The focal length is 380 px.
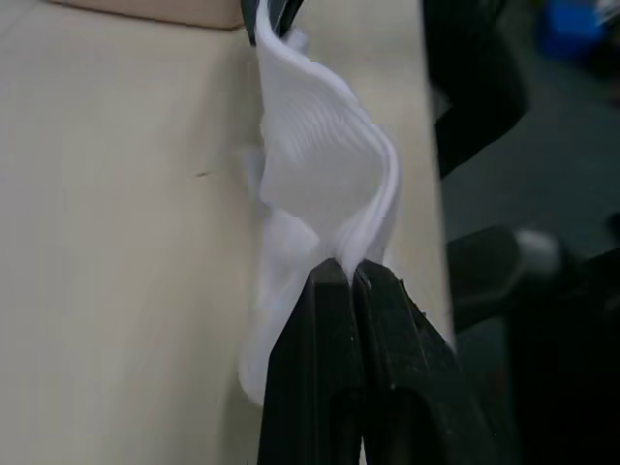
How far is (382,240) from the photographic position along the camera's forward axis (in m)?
0.090

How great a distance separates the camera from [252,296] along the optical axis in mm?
209

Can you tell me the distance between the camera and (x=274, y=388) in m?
0.060

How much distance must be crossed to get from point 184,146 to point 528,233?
1.100ft

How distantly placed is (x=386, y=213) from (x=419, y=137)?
0.240m

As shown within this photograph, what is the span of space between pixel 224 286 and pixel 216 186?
7.6cm

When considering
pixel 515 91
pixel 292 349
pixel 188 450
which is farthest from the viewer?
pixel 515 91

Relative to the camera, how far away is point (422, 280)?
22.7 centimetres

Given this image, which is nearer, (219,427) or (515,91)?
(219,427)

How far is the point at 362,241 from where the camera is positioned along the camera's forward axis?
0.284 ft

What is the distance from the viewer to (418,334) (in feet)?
0.211

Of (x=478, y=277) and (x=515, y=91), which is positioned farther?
(x=515, y=91)

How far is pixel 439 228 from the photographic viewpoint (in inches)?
9.86

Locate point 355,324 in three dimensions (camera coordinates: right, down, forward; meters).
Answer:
(0.008, 0.016, 0.067)

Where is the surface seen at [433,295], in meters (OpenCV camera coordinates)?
(0.072, 0.038, 0.221)

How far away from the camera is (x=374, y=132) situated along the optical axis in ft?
0.331

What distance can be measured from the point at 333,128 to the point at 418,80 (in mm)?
286

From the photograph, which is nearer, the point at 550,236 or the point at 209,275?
the point at 209,275

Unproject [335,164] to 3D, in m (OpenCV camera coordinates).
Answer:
(0.008, -0.019, 0.113)

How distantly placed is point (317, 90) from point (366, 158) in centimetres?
2.7

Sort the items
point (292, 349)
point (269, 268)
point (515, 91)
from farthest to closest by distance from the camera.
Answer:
point (515, 91), point (269, 268), point (292, 349)

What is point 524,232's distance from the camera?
1.256 feet
